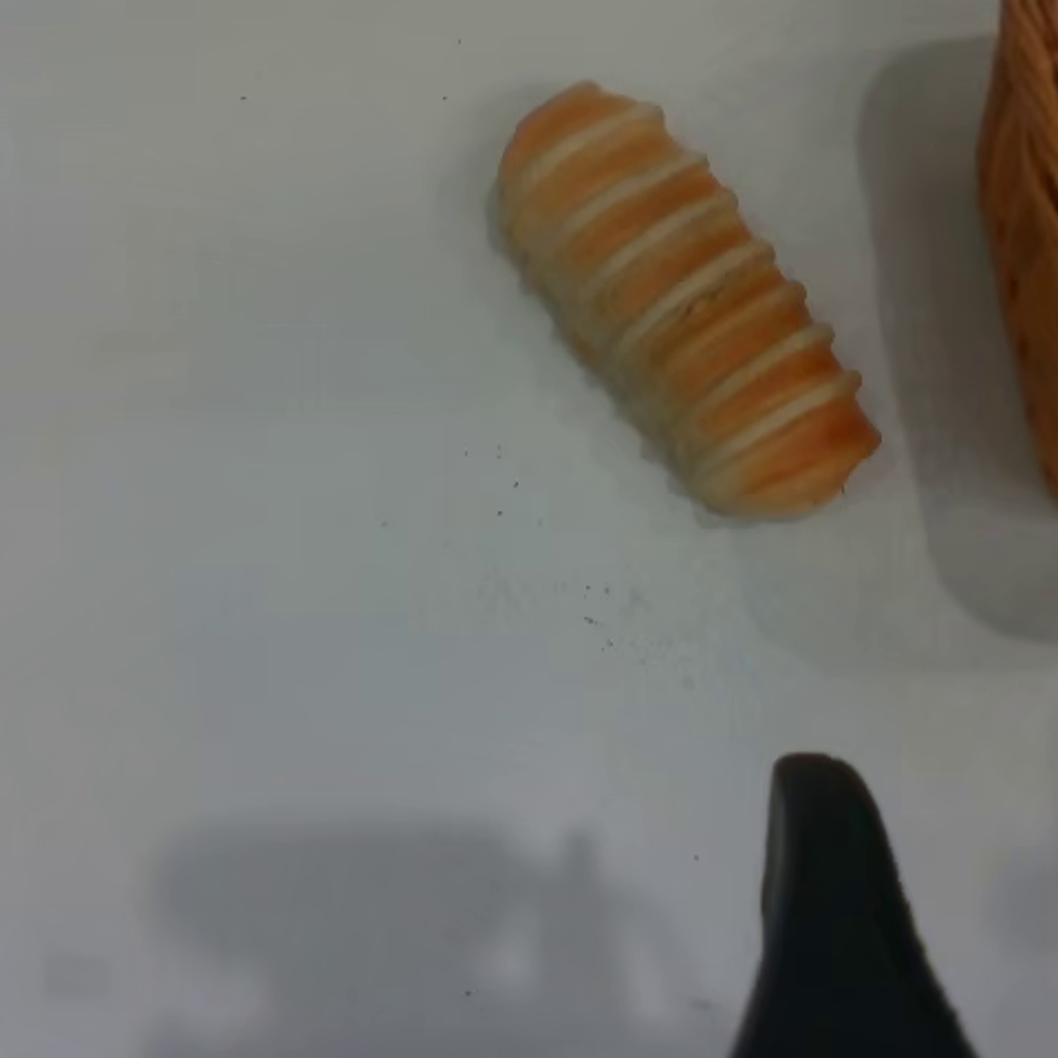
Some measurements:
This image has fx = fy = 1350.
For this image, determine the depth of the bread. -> 0.386 m
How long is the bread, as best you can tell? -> 0.145 m
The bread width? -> 0.064 m
